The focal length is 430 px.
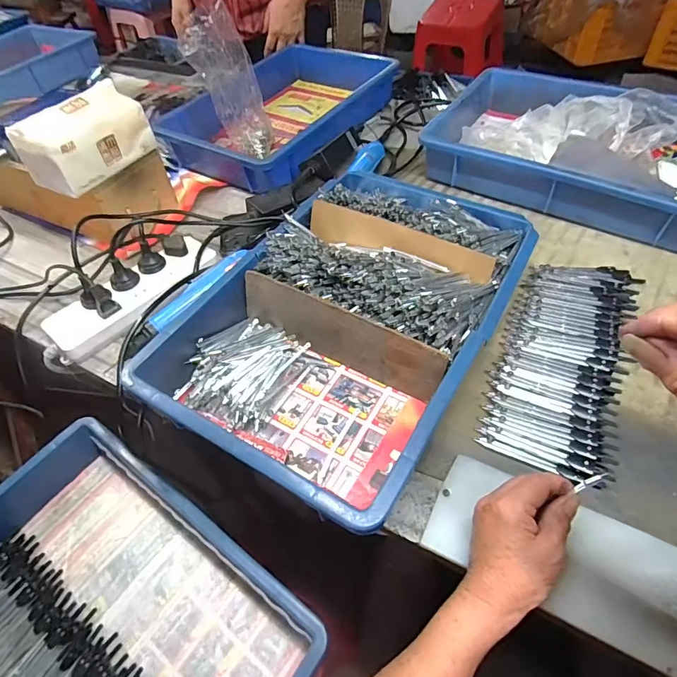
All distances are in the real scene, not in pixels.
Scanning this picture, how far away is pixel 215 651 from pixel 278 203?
56.9 cm

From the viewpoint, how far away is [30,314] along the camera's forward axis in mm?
574

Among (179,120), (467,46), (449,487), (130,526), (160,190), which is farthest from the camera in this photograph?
(467,46)

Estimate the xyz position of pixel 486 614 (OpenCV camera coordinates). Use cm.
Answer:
(10.1, 18.9, 29.4)

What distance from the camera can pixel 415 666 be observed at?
28.5 centimetres

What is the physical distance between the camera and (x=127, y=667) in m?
0.455

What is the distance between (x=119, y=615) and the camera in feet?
1.614

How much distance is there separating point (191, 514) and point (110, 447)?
0.161 meters

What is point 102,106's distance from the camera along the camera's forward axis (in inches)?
22.20

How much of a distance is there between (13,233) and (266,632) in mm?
710

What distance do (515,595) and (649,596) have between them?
123 millimetres

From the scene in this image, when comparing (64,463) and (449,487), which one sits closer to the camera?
(449,487)

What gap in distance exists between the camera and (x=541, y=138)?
2.306ft

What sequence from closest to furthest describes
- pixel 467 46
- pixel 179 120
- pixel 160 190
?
pixel 160 190 → pixel 179 120 → pixel 467 46

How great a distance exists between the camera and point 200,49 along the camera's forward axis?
0.673 meters

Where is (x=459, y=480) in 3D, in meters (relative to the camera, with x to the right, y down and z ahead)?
(0.113, 0.132, 0.399)

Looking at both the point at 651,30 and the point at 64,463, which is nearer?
the point at 64,463

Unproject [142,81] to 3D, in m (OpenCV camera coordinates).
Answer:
(-0.459, -0.602, 1.008)

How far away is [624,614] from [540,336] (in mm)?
275

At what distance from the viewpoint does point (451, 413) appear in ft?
1.496

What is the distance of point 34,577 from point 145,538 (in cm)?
12.6

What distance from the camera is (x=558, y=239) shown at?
24.10 inches

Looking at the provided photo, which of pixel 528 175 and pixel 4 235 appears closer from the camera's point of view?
pixel 528 175
